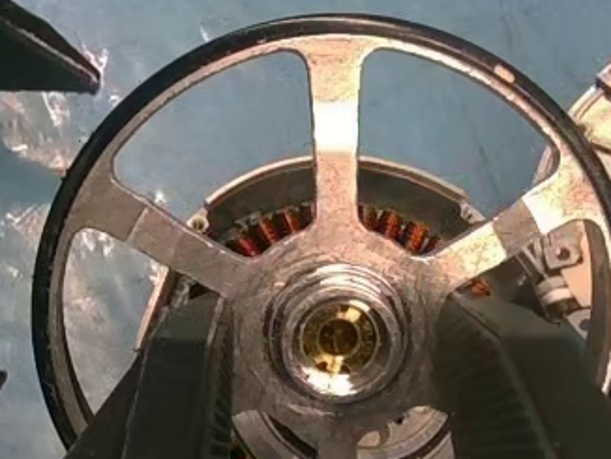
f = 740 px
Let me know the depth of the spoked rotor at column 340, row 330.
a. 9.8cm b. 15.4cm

a

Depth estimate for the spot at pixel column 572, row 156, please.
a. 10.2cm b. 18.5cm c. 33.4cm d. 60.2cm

a

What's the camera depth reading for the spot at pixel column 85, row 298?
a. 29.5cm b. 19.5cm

b

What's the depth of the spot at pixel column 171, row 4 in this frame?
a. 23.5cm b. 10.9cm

a

